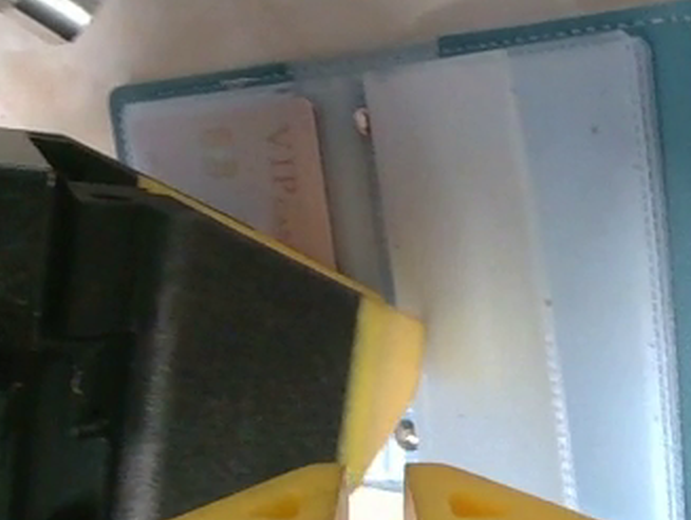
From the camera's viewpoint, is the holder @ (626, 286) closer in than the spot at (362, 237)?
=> Yes
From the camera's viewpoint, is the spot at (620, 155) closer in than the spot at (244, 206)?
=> Yes
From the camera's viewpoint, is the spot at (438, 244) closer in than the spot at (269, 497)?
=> No
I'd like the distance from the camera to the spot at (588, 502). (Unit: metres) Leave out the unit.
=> 0.171
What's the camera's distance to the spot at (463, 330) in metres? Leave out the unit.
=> 0.177
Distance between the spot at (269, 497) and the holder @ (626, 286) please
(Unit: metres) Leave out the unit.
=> 0.089
